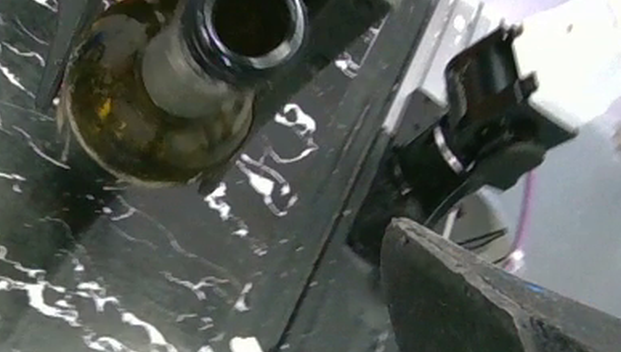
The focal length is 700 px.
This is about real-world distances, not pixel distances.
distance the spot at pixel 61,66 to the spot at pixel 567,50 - 32cm.
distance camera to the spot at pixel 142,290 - 42cm.
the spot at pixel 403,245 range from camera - 14cm.
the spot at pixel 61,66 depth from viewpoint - 27cm.
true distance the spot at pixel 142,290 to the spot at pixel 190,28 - 29cm.
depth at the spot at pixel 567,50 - 46cm.
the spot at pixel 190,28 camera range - 15cm.
